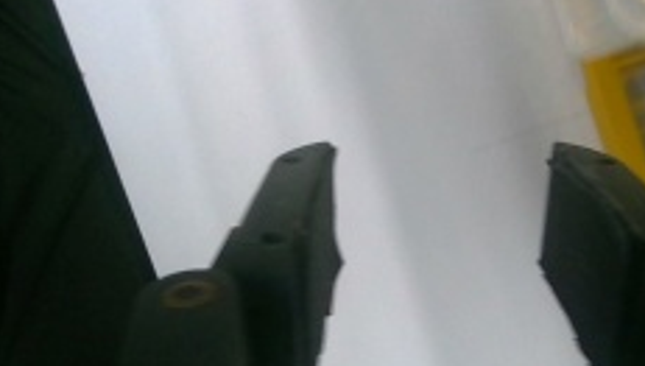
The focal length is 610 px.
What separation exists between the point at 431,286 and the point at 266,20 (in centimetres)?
19.5

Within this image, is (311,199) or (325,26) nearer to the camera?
(311,199)

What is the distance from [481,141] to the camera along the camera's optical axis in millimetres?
375

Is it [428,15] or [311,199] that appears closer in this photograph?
[311,199]

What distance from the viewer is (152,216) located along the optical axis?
0.39 m

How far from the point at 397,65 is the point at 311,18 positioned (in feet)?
0.20

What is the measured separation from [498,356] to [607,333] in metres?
0.33

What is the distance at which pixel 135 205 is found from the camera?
0.39 meters

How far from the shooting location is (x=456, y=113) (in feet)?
1.23

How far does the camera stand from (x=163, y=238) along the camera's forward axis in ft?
1.29

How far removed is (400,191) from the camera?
38.2 centimetres

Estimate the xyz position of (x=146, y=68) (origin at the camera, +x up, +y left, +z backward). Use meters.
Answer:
(0.070, 0.106, -0.386)

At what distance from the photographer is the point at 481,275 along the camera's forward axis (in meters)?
0.38

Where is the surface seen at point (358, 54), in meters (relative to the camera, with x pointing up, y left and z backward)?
(0.080, -0.023, -0.377)

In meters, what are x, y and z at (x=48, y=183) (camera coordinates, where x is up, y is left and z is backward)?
(0.000, 0.199, -0.470)

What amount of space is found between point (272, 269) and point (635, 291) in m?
0.05

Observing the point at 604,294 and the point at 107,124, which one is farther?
the point at 107,124

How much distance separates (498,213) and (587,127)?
0.08 metres

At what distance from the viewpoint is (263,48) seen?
0.38 m

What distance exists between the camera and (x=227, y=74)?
1.256 feet
